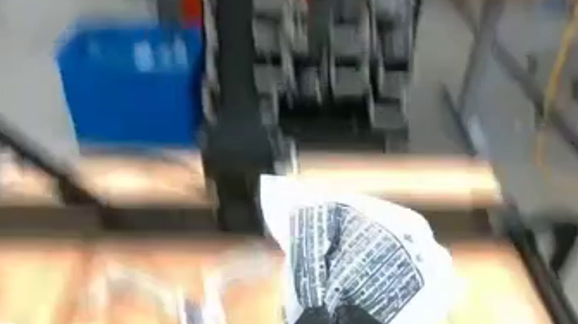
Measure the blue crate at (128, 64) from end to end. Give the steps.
True size ≈ 56.4 cm
Opposite edges: (62, 84), (199, 84)
Size in the image = 199 - 62 = 137 px
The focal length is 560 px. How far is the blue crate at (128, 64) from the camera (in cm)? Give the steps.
Depth = focal length * true size / size in the image = 560 * 56.4 / 137 = 230.5 cm
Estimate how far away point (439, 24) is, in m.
4.060
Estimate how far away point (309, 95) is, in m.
2.438
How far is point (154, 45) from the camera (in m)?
2.512
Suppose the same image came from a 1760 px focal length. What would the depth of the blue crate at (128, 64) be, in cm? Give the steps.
Depth = focal length * true size / size in the image = 1760 * 56.4 / 137 = 724.6 cm
